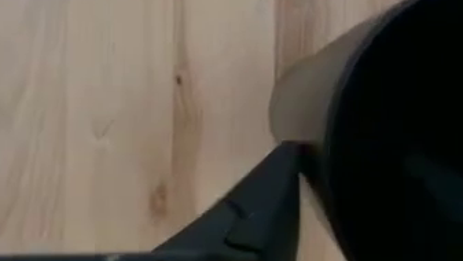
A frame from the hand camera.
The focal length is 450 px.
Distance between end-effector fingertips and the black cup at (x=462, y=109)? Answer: 6.5 cm.
